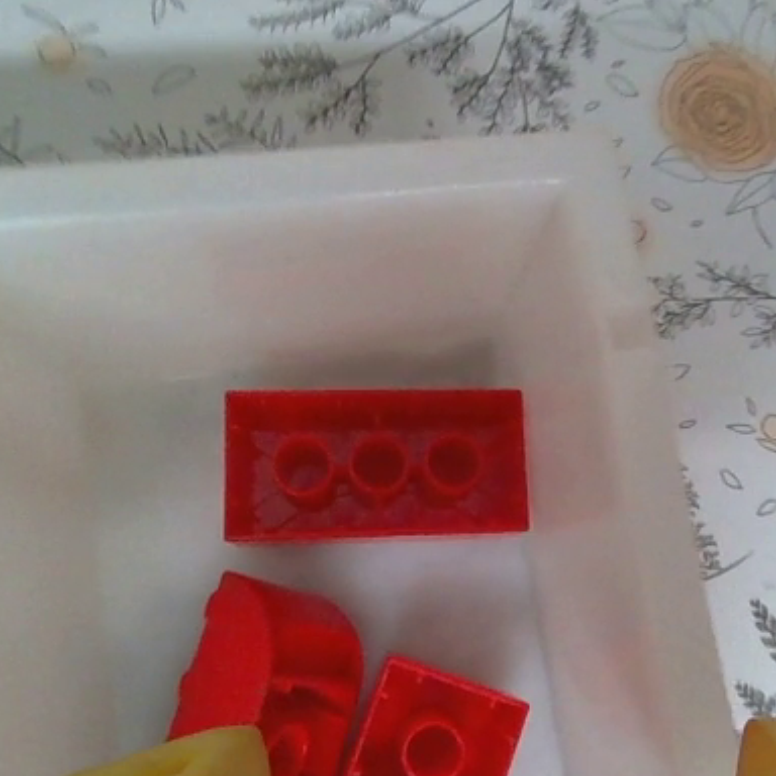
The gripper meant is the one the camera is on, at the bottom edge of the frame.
In the camera's picture, would you move the gripper up or down to point at the white tray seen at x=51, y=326? Answer: up
